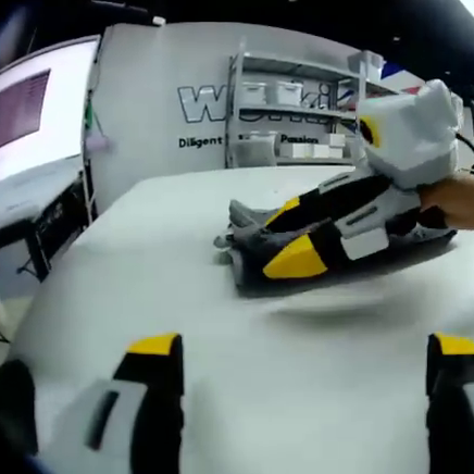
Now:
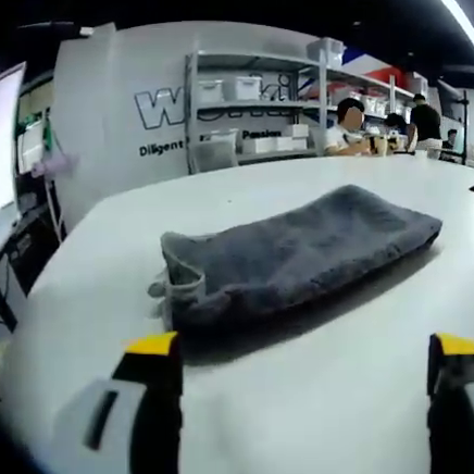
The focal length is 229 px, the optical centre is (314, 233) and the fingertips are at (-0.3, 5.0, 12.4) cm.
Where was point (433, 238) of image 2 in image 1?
[450, 235]
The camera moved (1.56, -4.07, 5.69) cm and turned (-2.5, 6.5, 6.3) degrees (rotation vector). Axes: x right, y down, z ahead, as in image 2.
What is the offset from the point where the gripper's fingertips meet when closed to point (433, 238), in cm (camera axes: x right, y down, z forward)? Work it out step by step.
Same point in image 1: (450, 235)
Lens distortion: significant, but it mostly cancels in the depth
Corrected for the turn = (450, 235) rotated by (2.5, -6.5, -6.3) degrees = (416, 212)
Shift in y = 212 - 238 = -26 px
Pixels from centre = 212 - 233 = -21 px
Depth = (focal length * move down - pixels from centre * move ahead) / shift = (229 * (-4.07) - (-21) * 5.69) / (-26) = (-932.03 - (-119.49)) / (-26) = -812.54 / (-26) = 31.3 cm
Right of the camera ~ 17.9 cm
Down from the camera ~ 0.8 cm
From the fingertips = (right, down, depth) - fingertips = (17.9, 0.8, 31.3) - (-0.3, 5.0, 12.4) = (18.2, -4.2, 18.9) cm
Is that point where the fingertips would close? no
